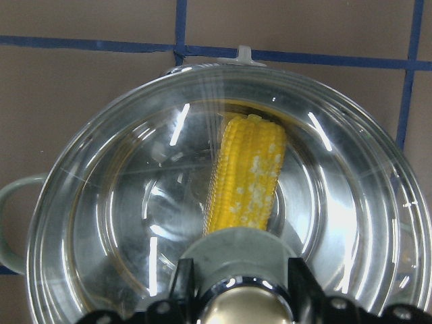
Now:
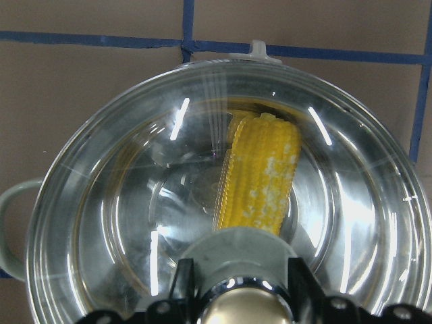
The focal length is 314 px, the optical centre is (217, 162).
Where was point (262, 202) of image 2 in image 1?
[249, 198]
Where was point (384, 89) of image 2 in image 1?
[369, 92]
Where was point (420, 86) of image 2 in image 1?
[404, 89]
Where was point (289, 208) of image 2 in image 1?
[277, 206]
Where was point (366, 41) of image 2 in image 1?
[351, 46]
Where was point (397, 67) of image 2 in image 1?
[381, 72]
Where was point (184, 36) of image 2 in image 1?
[177, 41]
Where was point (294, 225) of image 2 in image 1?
[282, 222]
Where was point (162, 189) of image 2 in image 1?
[154, 187]
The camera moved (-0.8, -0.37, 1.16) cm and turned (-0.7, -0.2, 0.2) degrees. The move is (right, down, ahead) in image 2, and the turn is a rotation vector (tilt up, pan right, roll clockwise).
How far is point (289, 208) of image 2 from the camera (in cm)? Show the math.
Same point in image 1: (277, 206)
Lens distortion: small
Corrected for the turn = (277, 206) rotated by (0.7, 0.2, -0.2) degrees = (278, 202)
Parallax in x = 278 − 289 = -11 px
Pixels from centre = 278 − 217 = 61 px
Depth = (focal length × move right − pixels from centre × move ahead) / parallax = (314 × (-0.8) − 61 × 1.16) / (-11) = (-251.2 − 70.76) / (-11) = -321.96 / (-11) = 29.3 cm
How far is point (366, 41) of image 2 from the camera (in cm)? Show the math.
Same point in image 1: (351, 46)
Lens distortion: small
Corrected for the turn = (351, 46) rotated by (0.7, 0.2, -0.2) degrees = (353, 41)
Parallax in x = 353 − 366 = -13 px
Pixels from centre = 353 − 217 = 136 px
Depth = (focal length × move right − pixels from centre × move ahead) / parallax = (314 × (-0.8) − 136 × 1.16) / (-13) = (-251.2 − 157.76) / (-13) = -408.96 / (-13) = 31.5 cm
